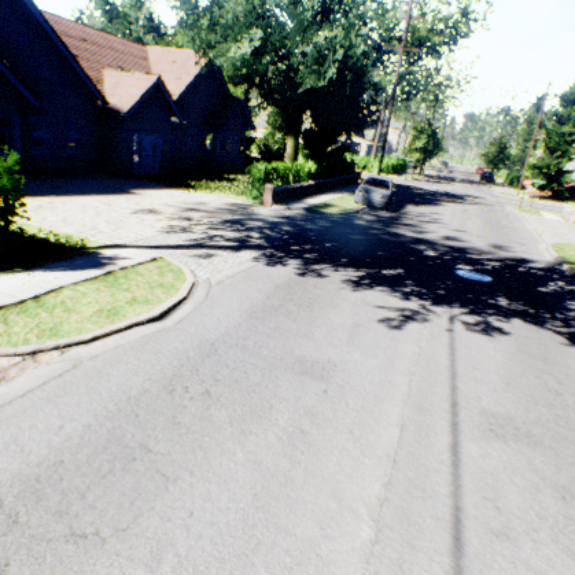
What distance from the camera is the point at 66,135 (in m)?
21.1

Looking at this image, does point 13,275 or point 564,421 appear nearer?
point 564,421

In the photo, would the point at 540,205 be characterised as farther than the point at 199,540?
Yes

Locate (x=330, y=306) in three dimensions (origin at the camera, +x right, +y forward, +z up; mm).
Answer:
(920, 9398, -396)

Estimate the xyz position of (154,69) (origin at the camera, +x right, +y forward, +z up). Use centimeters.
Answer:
(-898, 2944, 1480)

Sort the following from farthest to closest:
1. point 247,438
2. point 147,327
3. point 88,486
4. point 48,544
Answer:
point 147,327
point 247,438
point 88,486
point 48,544

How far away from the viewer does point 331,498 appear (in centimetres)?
448

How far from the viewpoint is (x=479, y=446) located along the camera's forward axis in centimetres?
556

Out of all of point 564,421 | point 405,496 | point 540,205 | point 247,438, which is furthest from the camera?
point 540,205

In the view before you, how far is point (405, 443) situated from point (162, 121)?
81.1 feet

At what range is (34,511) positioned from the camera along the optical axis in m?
3.95

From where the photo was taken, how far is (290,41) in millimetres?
25256

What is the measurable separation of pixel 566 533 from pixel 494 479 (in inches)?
31.2

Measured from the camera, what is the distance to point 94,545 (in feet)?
12.2

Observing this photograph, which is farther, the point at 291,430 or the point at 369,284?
the point at 369,284

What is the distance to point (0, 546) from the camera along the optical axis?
362 centimetres

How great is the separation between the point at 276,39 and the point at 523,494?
25753 millimetres

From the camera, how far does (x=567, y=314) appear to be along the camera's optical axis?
11.0 m

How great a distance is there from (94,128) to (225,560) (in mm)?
23406

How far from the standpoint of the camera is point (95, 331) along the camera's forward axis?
22.8 ft

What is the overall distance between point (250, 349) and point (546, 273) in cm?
1241

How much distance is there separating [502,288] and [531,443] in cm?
761

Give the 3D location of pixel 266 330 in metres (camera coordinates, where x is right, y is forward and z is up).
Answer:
(-0.36, 7.99, -0.76)
